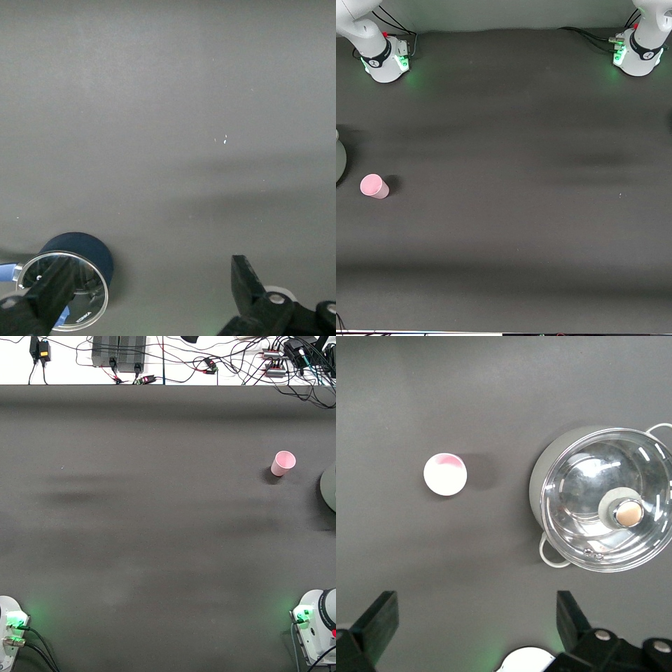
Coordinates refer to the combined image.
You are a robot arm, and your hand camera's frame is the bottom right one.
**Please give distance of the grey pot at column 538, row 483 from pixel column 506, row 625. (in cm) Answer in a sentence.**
distance from the grey pot at column 538, row 483 to pixel column 506, row 625 is roughly 38.8 cm

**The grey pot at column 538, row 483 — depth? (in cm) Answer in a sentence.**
Relative to the camera, the grey pot at column 538, row 483 sits at a depth of 48.7 cm.

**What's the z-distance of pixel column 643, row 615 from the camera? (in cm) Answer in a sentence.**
From the look of it, pixel column 643, row 615 is 68.2 cm from the camera.

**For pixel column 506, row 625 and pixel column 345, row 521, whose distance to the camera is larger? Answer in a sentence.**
Comparing how far pixel column 506, row 625 and pixel column 345, row 521 are from the camera, the farther is pixel column 506, row 625.

